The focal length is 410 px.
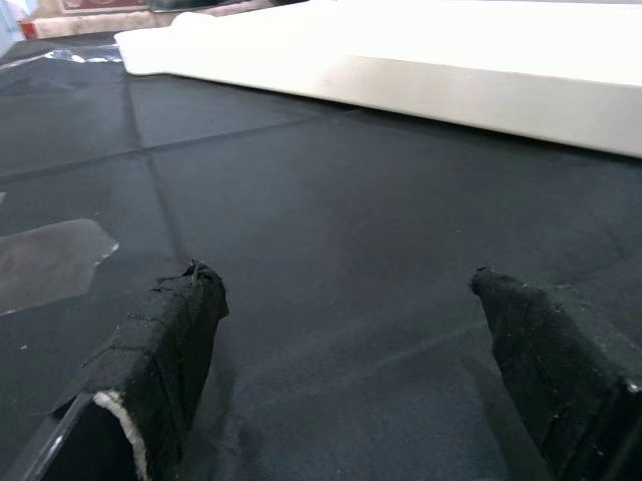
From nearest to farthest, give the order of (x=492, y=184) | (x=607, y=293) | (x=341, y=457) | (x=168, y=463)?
(x=168, y=463) → (x=341, y=457) → (x=607, y=293) → (x=492, y=184)

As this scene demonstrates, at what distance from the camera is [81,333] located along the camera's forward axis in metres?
0.133

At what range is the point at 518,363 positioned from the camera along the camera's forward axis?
8.5 cm

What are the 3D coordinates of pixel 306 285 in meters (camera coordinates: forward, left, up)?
(0.149, 0.006, -0.016)

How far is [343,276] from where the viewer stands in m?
0.153

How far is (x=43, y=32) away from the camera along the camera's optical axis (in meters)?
0.880

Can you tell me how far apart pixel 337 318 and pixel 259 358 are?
2.8 centimetres

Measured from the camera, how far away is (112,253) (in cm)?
16.8

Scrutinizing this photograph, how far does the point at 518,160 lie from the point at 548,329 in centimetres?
16.5

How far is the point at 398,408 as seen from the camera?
0.110 m

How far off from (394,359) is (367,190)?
0.100 m

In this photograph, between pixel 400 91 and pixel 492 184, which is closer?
pixel 492 184

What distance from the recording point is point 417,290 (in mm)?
145

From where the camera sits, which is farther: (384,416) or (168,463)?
(384,416)

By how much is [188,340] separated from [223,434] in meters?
0.041

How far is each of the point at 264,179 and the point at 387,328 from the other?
4.64 inches

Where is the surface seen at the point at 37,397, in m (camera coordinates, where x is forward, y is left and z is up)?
(0.115, 0.081, -0.044)

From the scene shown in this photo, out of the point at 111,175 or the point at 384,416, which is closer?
the point at 384,416

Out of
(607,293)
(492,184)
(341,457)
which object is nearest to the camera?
(341,457)

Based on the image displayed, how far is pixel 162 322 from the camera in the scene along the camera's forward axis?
7.2 centimetres

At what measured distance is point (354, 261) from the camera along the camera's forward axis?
15.9cm

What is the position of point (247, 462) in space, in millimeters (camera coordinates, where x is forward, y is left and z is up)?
(100, 19, -54)

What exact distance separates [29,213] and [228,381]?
14.7cm
